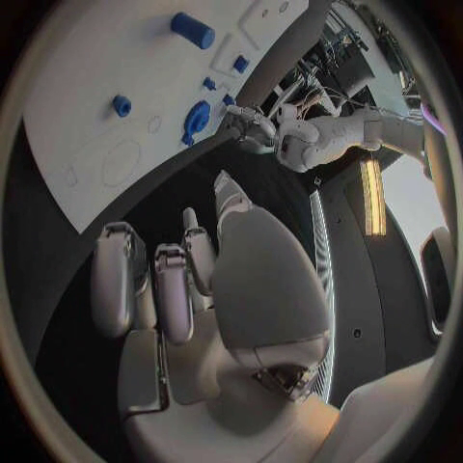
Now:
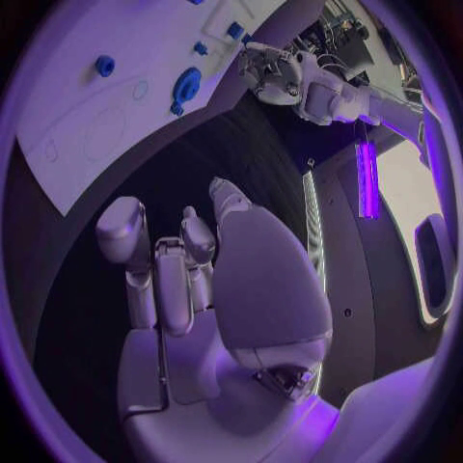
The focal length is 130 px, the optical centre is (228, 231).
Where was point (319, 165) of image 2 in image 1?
[326, 184]
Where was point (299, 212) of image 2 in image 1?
[307, 233]
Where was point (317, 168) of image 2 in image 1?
[324, 187]
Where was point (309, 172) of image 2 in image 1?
[316, 191]
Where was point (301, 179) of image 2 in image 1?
[308, 200]
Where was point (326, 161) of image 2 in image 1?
[332, 179]
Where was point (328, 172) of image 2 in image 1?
[335, 190]
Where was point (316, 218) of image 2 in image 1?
[324, 238]
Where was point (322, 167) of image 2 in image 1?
[329, 186]
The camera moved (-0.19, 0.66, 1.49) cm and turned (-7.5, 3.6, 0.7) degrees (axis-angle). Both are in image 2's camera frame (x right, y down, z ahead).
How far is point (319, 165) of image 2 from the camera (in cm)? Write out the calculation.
Same point in image 1: (326, 184)
Lens distortion: too large to triangulate
Depth by eye ≈ 208.9 cm
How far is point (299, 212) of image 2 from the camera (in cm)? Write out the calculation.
Same point in image 1: (307, 233)
Lens distortion: too large to triangulate
Depth by eye ≈ 172.6 cm
